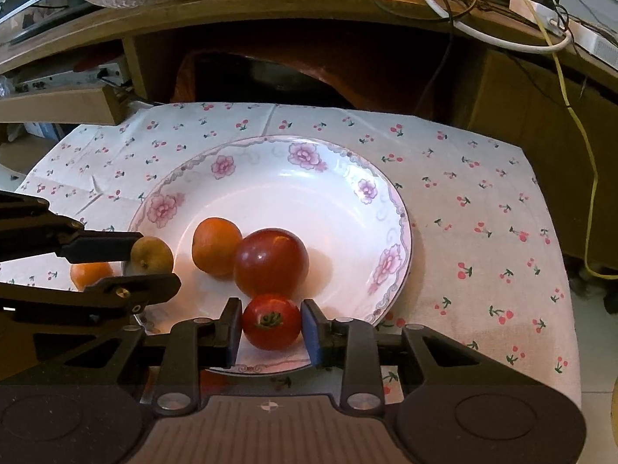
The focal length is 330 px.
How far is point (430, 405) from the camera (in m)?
0.05
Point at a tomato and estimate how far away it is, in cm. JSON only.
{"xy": [269, 317], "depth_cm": 13.4}
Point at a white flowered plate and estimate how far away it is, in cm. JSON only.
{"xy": [313, 189], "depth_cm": 24.2}
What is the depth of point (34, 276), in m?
0.23
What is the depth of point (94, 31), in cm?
28.7
